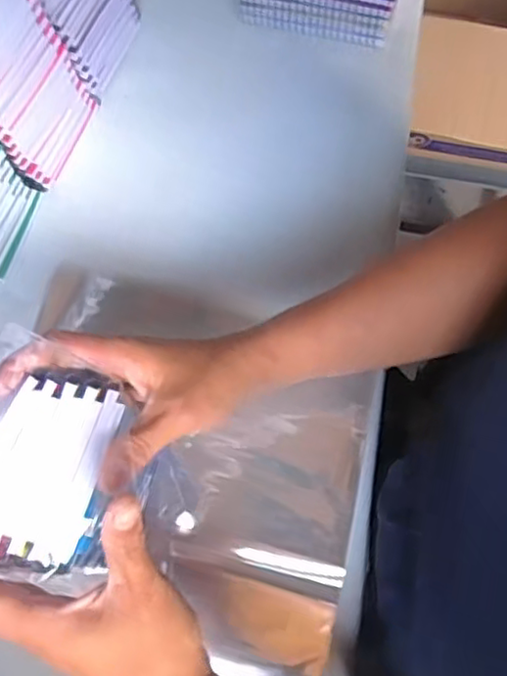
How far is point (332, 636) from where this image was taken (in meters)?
0.431

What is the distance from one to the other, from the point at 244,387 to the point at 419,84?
22.94 inches

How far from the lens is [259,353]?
36.1cm

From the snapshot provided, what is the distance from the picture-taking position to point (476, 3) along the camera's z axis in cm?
104.9

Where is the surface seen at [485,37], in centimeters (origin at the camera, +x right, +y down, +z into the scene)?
(26.5, -34.7, 71.6)

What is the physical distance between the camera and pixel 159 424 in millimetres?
330

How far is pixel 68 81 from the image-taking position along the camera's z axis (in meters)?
0.480

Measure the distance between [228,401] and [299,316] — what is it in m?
0.063

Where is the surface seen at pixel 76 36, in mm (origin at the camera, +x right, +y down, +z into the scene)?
(-138, -236, 478)

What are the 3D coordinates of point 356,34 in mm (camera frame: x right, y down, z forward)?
(90, -268, 544)

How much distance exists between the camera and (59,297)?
48.9 centimetres

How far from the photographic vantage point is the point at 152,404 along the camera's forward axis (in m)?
0.336

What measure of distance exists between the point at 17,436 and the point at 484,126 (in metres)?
0.712

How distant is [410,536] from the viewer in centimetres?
36.9

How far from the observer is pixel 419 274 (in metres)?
0.351
